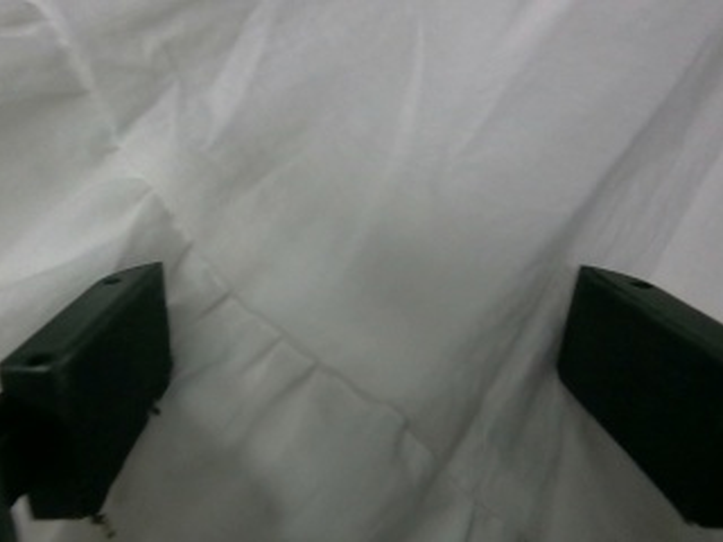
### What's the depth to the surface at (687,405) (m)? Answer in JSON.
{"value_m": 0.083}

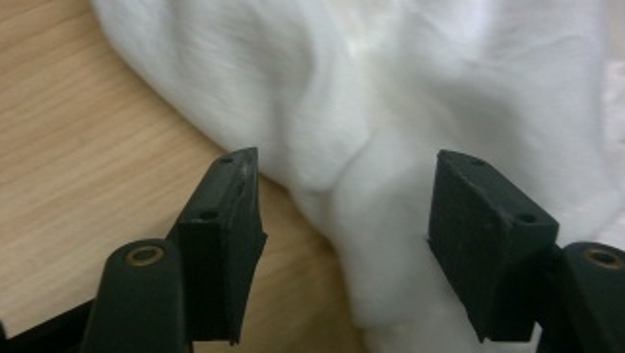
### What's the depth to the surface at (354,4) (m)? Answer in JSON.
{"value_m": 0.161}

